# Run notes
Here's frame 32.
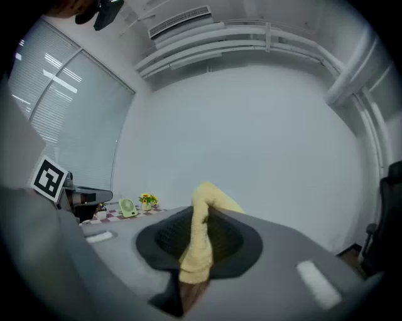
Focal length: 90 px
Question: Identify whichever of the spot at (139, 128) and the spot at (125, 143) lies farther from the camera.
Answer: spot at (139, 128)

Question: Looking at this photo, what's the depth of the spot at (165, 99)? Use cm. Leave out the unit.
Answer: 124.2

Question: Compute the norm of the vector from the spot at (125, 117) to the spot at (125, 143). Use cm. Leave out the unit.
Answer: 38.7

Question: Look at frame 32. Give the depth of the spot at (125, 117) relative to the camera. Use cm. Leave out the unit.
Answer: 106.2

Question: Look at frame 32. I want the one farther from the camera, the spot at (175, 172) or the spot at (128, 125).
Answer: spot at (128, 125)

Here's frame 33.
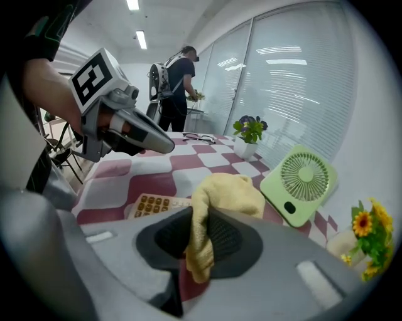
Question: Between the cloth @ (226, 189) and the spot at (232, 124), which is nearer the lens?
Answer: cloth @ (226, 189)

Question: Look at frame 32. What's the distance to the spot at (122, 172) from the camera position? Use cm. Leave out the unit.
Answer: 102.1

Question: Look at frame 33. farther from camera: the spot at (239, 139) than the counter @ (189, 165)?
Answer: yep

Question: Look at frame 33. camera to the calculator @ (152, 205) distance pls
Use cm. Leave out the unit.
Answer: 12.6

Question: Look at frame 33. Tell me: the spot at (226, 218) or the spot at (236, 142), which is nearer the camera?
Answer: spot at (226, 218)

